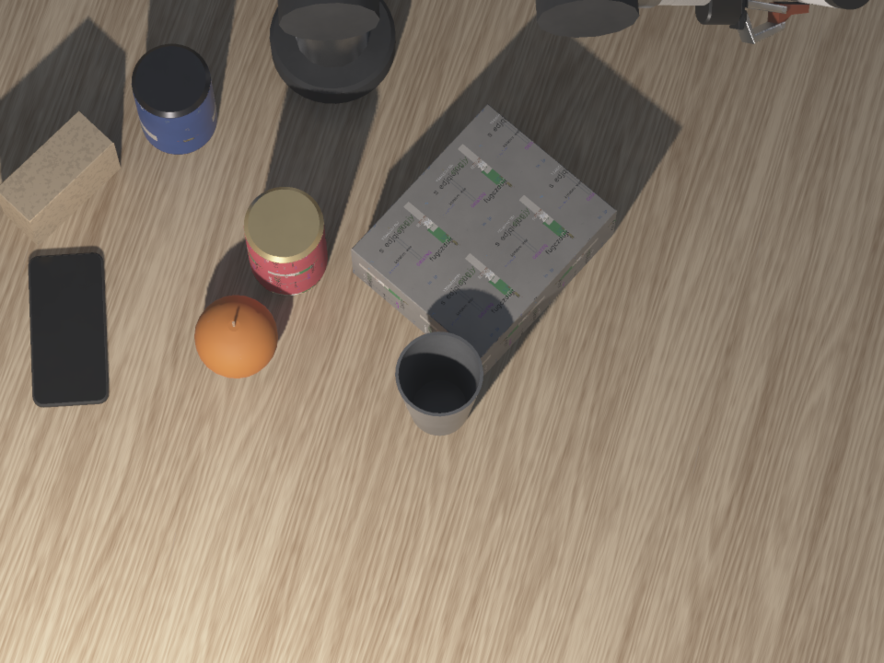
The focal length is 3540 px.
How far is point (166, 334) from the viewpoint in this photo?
131.48 inches

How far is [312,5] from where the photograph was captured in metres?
3.188

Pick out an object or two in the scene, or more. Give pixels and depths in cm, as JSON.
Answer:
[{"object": "phone", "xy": [68, 330], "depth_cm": 333.3}, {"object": "cup", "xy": [439, 381], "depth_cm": 332.2}]

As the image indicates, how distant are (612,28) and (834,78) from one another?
0.994 feet

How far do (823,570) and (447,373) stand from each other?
394 mm

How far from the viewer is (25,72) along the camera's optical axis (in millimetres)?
3416

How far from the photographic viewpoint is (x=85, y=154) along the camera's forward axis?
3314mm

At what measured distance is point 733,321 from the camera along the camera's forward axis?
10.965 ft

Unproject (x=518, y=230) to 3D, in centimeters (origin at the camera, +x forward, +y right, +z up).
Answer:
(329.2, 7.2, 9.4)

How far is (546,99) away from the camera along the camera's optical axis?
11.177 feet

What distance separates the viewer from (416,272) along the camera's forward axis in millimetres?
3280

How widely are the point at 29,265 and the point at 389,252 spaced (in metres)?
0.349

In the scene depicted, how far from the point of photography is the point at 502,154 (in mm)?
3313

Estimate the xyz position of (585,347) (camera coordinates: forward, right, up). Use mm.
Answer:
(3335, 135, -15)

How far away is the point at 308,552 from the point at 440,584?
0.415 feet
